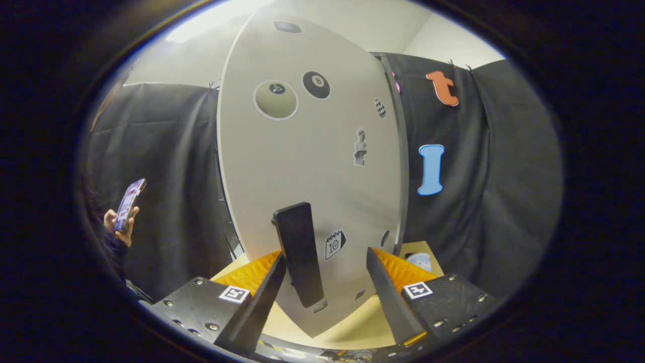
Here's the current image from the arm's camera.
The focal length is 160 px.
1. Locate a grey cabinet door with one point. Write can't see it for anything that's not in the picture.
[302, 151]
